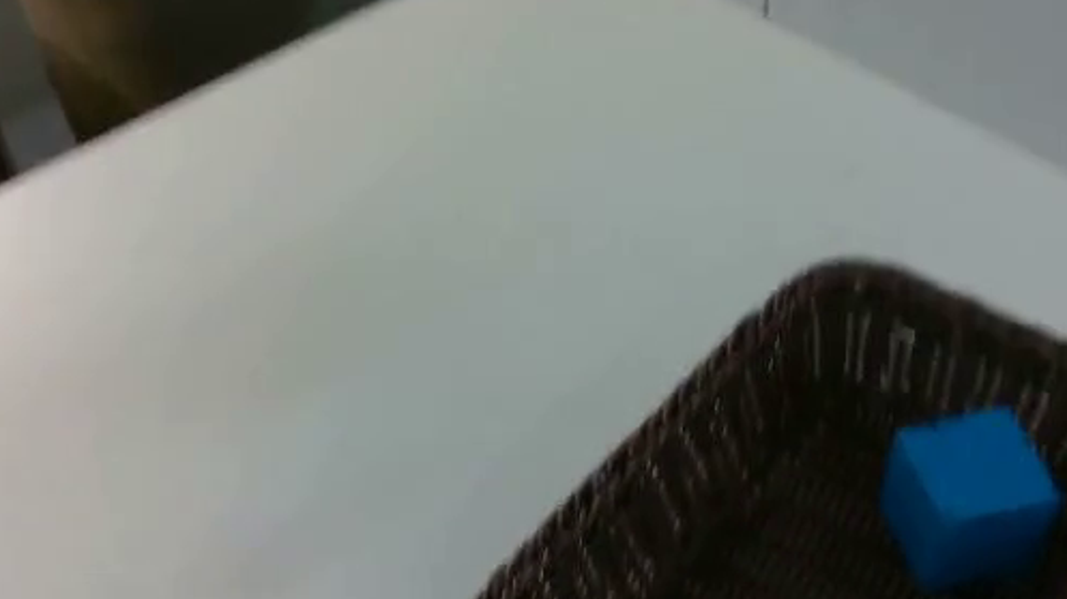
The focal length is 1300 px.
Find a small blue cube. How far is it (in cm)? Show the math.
Position in the image: (969, 497)
Edges: (886, 519), (1051, 480)
Size in the image = sqrt((1051 - 886)^2 + (519 - 480)^2) = 170 px
Actual size: about 7.3 cm
Distance = focal length * actual size / size in the image = 1300 * 7.3 / 170 = 55.8 cm
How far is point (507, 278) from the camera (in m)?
0.743
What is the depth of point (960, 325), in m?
0.600
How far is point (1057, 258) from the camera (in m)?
0.722
